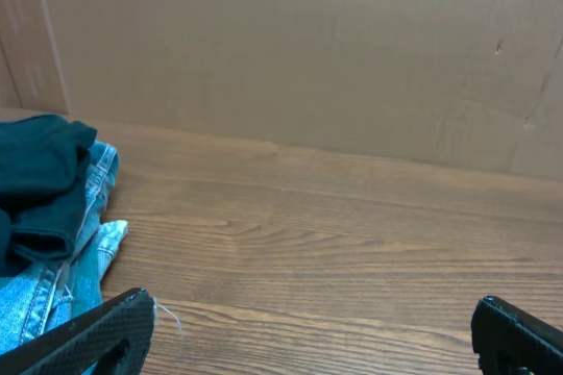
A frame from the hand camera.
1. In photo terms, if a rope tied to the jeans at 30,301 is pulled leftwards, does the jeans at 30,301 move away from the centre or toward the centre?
away from the centre
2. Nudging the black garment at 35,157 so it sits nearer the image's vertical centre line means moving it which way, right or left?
right
